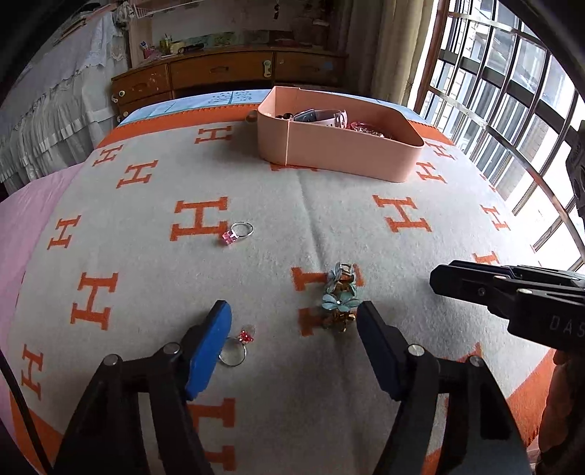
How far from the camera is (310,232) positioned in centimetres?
16.1

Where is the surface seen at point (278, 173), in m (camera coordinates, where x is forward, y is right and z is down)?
(0.199, -0.011, -0.068)

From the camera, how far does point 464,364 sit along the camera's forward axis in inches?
2.37

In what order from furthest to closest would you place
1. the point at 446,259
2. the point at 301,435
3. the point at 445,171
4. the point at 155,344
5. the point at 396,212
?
the point at 445,171 > the point at 396,212 > the point at 446,259 > the point at 155,344 > the point at 301,435

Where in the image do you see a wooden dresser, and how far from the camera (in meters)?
(227, 73), 0.760 meters

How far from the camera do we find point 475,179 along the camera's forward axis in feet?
0.82

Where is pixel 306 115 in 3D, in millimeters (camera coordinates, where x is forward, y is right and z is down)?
(228, 17, -153)

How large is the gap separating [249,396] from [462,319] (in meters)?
0.15

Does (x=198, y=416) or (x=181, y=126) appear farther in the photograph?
(x=181, y=126)

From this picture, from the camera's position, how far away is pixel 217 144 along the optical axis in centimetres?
22.9

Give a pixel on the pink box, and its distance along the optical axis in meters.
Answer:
(339, 149), 0.188 meters

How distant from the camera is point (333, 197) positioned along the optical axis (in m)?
0.18

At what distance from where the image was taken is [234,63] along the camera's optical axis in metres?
0.73

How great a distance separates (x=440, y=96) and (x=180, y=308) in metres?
0.97

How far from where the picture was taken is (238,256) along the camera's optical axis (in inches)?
5.69

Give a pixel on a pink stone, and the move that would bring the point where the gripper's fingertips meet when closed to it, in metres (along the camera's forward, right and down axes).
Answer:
[238, 232], offset (0.026, -0.037, -0.046)

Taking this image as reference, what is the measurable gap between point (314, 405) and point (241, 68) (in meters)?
1.12

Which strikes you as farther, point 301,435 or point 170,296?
point 170,296

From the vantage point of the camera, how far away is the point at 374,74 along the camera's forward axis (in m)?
0.61

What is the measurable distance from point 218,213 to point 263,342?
0.10 m

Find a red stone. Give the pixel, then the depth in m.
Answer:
(238, 346), 0.111 m
